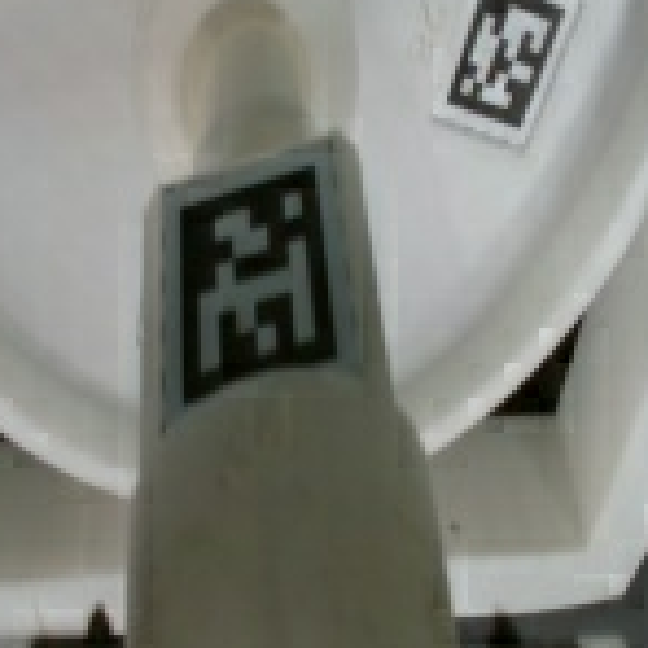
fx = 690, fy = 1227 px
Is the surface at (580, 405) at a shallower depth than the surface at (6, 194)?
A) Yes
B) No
B
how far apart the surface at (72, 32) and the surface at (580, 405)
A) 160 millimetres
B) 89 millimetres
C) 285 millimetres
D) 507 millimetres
A
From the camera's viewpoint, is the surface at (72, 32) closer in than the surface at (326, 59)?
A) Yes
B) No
B
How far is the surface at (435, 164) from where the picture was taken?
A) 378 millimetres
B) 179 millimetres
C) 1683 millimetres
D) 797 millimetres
B
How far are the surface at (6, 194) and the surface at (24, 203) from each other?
4 millimetres.
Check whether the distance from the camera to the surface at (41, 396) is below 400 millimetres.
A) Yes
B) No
A
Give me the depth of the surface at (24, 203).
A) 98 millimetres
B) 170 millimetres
B
